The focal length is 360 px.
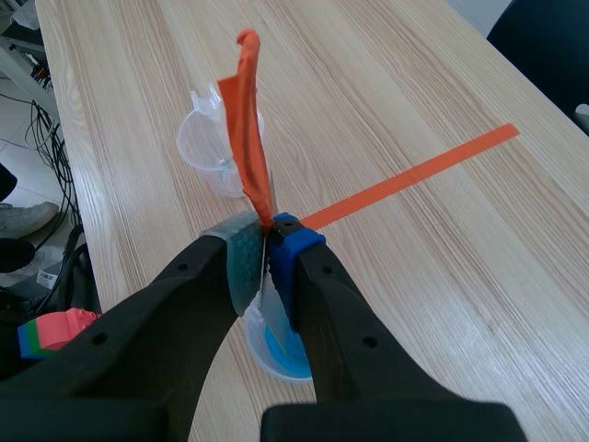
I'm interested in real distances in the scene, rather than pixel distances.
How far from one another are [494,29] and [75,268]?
2.731 feet

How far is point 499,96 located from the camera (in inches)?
18.18

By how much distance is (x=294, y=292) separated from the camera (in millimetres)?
108

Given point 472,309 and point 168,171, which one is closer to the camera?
point 472,309

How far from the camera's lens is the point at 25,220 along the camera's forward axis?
48.43 inches

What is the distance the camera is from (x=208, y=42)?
563 millimetres

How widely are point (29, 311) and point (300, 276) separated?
0.725m

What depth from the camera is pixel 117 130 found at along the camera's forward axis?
1.690 ft

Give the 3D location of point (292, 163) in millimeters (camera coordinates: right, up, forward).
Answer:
(-10, 71, 459)

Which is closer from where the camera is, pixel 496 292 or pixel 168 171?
pixel 496 292

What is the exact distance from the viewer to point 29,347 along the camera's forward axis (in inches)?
13.47

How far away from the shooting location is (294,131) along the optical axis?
0.478 m

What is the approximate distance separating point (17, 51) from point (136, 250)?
1094 mm

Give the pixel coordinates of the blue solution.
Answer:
(281,354)

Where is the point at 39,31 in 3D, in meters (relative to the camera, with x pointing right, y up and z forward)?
(-0.772, 0.553, 1.049)

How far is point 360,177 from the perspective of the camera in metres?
0.440

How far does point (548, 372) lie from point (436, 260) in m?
0.144
